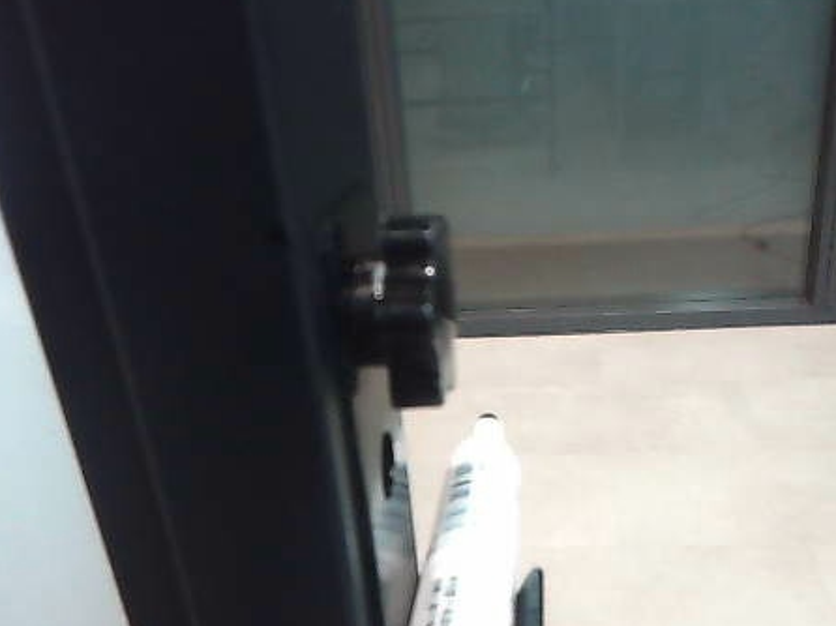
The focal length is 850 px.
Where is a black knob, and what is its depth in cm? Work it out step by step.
Location: (400, 287)
Endpoints: (401, 216), (401, 405)
Size in pixels = 405 - 216 = 189 px
Physical size ≈ 2.1 cm
Distance = focal length · physical size / size in pixels = 850 · 2.1 / 189 = 9.4 cm
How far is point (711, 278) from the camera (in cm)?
211.5
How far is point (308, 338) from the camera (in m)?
0.083
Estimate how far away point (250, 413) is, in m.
0.087
